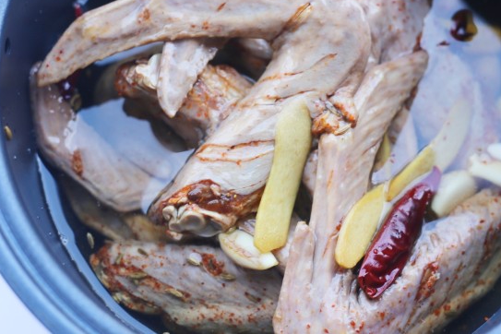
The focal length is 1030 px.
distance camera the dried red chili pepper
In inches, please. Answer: 14.7 inches
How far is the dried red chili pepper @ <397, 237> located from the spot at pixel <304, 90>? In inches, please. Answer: 2.5 inches
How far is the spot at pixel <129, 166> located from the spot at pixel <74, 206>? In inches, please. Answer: 1.0 inches
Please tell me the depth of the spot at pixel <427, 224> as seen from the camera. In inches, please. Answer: 15.5 inches
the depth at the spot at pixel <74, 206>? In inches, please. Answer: 15.9 inches
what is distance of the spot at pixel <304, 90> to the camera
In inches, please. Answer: 14.9 inches
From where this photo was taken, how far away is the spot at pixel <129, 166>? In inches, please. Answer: 15.9 inches
